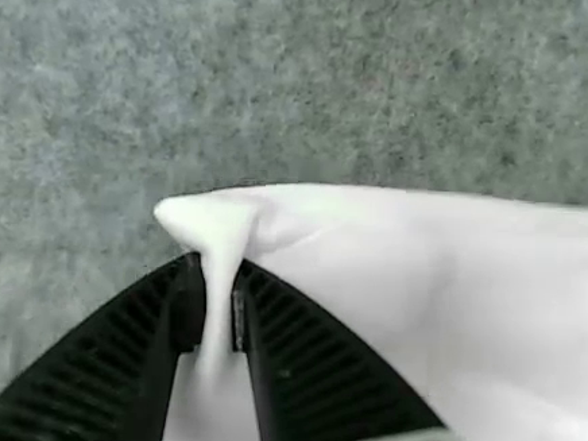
### Is the spot at [135, 189] nearer the camera than the spot at [119, 371], or is it the reverse?
The spot at [119, 371].

### Quick one: depth of the spot at [8, 23]? Answer in cm.
10.8 centimeters.

### Of the spot at [126, 344] and the spot at [576, 209], which sits deeper in the scene?
The spot at [576, 209].

### What is the depth value of the spot at [252, 293]? Answer in cm.
12.0 centimeters.

### How far is it from the spot at [126, 344] over to the spot at [62, 119]? Answer in cm.
4.6 centimeters.

### The spot at [62, 119] — depth? Answer in cm.
11.4 centimeters.

